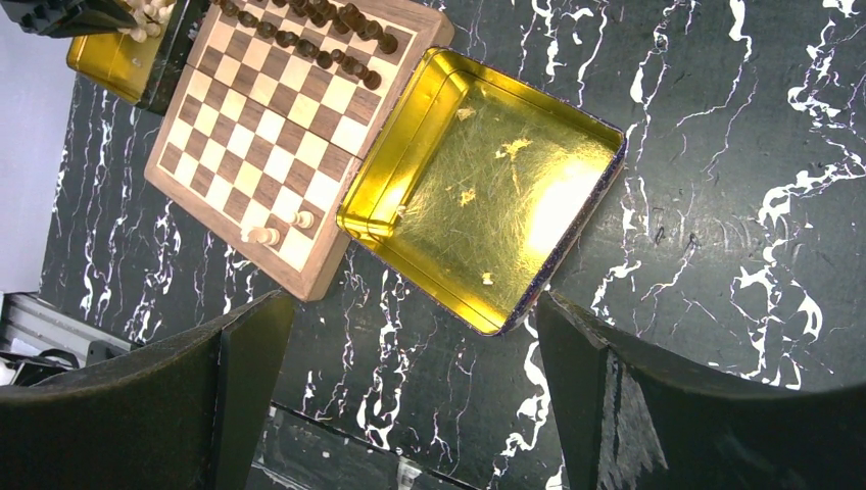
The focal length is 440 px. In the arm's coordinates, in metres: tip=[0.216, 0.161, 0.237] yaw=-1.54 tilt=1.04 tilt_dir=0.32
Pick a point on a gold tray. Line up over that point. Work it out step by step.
Gold tray: pixel (488, 173)
Spot straight below the gripper: (543, 297)
Error right in the image ≈ -0.041 m
Error up in the image ≈ 0.103 m
Image right, in the arm's axes = (cos(yaw), sin(yaw)) = (cos(-1.54), sin(-1.54)) = (0.031, -1.000)
Image up, in the arm's axes = (-sin(yaw), cos(yaw)) = (1.000, 0.031)
Move = error right * image right + error up * image up = -0.041 * (0.031, -1.000) + 0.103 * (1.000, 0.031) = (0.102, 0.044) m
New position = tip + move = (0.216, 0.161) + (0.102, 0.044) = (0.318, 0.205) m
Length of the move = sqrt(0.102^2 + 0.044^2) = 0.111 m
Lined up to begin with (within 0.02 m)? 0.111 >= 0.02, so no
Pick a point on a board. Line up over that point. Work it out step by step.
Board: pixel (272, 125)
Spot straight below the gripper: (543, 297)
Error right in the image ≈ -0.257 m
Error up in the image ≈ 0.172 m
Image right, in the arm's axes = (cos(yaw), sin(yaw)) = (cos(-1.54), sin(-1.54)) = (0.031, -1.000)
Image up, in the arm's axes = (-sin(yaw), cos(yaw)) = (1.000, 0.031)
Move = error right * image right + error up * image up = -0.257 * (0.031, -1.000) + 0.172 * (1.000, 0.031) = (0.164, 0.262) m
New position = tip + move = (0.216, 0.161) + (0.164, 0.262) = (0.380, 0.423) m
Length of the move = sqrt(0.164^2 + 0.262^2) = 0.309 m
Lined up to begin with (within 0.02 m)? 0.309 >= 0.02, so no
